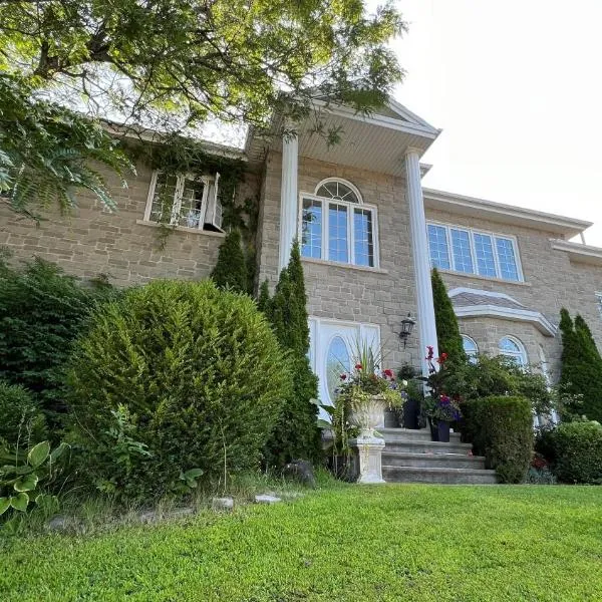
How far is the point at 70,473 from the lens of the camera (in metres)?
3.44

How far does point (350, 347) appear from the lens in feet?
29.9

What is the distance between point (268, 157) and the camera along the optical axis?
396 inches

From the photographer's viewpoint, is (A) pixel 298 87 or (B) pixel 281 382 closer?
(B) pixel 281 382

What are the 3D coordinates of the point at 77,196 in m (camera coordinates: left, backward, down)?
(4.78, -9.05, -2.24)

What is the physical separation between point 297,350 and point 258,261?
3.22m

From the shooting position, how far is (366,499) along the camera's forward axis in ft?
12.0

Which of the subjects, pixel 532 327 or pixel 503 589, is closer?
pixel 503 589

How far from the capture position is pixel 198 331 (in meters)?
3.61

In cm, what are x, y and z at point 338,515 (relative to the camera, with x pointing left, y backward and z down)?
(-27, -308, 156)

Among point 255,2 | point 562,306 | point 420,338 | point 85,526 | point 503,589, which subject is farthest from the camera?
point 562,306

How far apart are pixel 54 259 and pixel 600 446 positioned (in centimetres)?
1058

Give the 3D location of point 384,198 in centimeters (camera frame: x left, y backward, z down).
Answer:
(-215, -1084, -263)

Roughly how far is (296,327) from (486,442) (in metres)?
3.51

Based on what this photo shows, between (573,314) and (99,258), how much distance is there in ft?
40.2

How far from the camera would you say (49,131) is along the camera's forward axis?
364 centimetres

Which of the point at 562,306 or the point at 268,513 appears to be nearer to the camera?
the point at 268,513

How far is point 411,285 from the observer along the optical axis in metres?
10.0

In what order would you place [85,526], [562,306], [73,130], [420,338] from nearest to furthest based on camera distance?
[85,526]
[73,130]
[420,338]
[562,306]

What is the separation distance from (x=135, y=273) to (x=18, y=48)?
4.32 m

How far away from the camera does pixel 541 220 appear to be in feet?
40.2

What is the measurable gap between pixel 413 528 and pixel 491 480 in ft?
13.0

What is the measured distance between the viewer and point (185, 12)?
5617 millimetres
